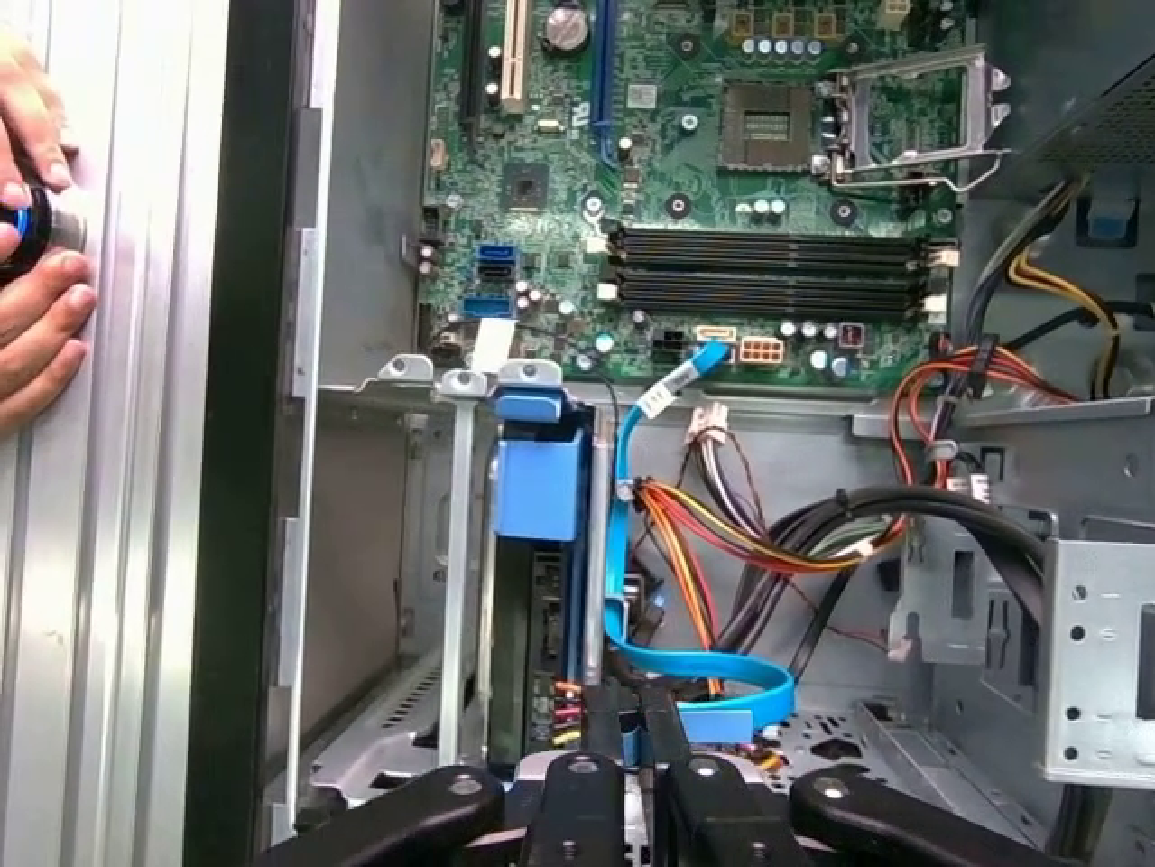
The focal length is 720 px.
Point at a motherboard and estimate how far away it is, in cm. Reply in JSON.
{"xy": [636, 197], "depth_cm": 33.5}
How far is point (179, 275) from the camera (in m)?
0.370
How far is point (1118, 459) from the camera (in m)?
0.206
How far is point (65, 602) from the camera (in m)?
0.374
